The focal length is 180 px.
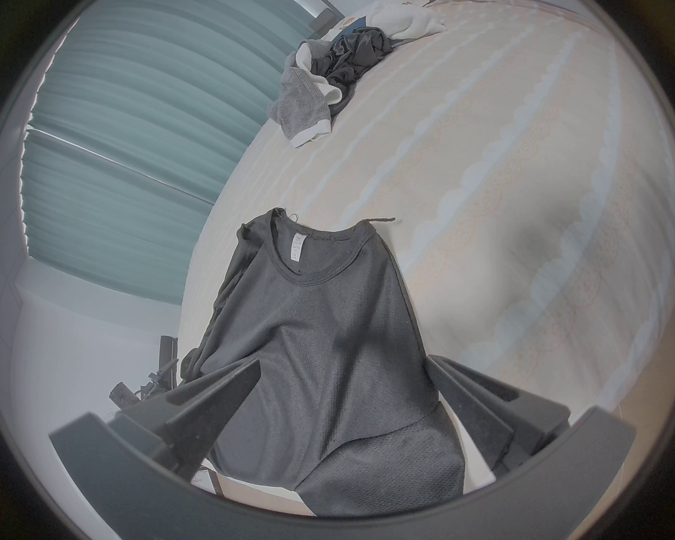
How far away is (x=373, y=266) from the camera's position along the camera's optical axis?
0.429 feet

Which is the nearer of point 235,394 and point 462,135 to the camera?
point 235,394

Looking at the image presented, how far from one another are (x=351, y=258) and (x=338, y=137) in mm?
203

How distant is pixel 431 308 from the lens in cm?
10.3

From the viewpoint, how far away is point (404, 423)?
0.081 m

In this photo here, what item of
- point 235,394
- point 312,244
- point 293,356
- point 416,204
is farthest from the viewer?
point 312,244

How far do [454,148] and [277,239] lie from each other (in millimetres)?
224

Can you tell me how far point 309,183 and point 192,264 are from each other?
1.214 meters

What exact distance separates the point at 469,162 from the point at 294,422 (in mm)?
258

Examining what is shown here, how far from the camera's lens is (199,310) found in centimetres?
51.5

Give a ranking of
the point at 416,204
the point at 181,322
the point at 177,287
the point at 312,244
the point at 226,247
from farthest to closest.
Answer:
1. the point at 177,287
2. the point at 181,322
3. the point at 226,247
4. the point at 312,244
5. the point at 416,204

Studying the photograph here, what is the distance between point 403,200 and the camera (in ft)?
0.442

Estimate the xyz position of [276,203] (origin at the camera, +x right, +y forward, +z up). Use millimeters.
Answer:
(-105, 296, 116)

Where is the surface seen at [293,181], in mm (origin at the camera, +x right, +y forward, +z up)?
(-70, 275, 144)

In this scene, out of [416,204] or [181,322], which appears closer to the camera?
[416,204]

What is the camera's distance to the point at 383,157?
16.2cm

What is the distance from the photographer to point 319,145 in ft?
0.856

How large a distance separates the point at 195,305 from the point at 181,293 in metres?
1.998

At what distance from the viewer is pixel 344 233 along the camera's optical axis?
160 millimetres

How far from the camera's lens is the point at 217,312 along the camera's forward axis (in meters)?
0.309

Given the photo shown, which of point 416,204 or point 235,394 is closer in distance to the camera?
point 235,394

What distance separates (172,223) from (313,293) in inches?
78.03

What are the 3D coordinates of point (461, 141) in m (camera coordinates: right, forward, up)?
(0.101, 0.110, 0.104)
